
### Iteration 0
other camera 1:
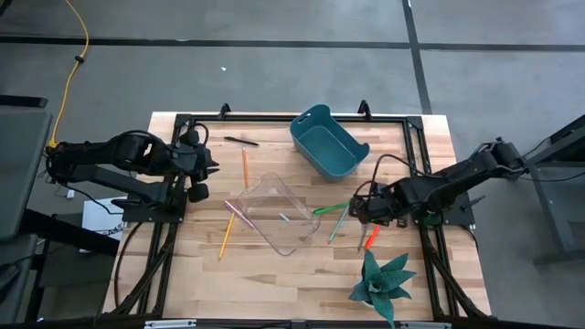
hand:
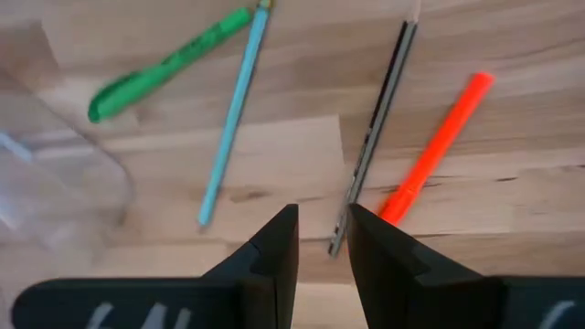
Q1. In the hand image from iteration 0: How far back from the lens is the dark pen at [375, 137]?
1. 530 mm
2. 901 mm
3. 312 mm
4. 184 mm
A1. 4

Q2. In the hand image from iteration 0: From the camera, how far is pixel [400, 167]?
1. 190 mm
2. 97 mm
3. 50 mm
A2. 1


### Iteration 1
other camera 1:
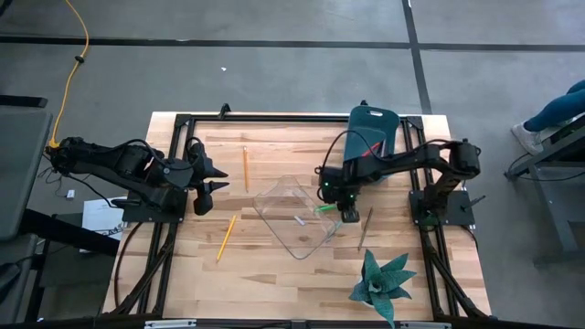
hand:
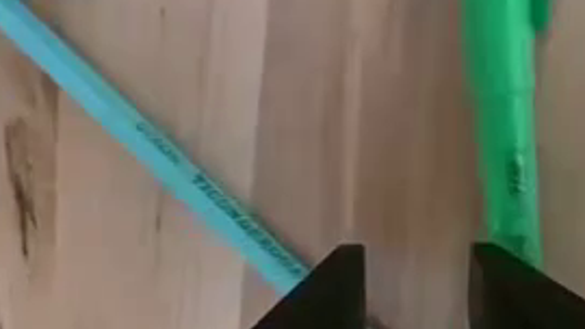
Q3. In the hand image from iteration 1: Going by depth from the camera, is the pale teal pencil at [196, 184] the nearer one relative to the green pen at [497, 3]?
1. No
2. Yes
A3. 1

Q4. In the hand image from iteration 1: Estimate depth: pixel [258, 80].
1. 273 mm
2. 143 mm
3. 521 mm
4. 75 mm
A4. 2

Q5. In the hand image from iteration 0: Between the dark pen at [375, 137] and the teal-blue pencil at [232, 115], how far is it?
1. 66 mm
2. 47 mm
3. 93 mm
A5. 3

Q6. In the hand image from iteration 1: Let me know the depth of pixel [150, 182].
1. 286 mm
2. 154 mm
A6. 2

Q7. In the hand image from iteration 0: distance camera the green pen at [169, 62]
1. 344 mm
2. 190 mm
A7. 2

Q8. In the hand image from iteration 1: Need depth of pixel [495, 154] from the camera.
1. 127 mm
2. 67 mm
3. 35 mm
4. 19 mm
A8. 1

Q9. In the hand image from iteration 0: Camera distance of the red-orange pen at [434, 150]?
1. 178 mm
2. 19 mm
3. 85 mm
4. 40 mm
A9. 1

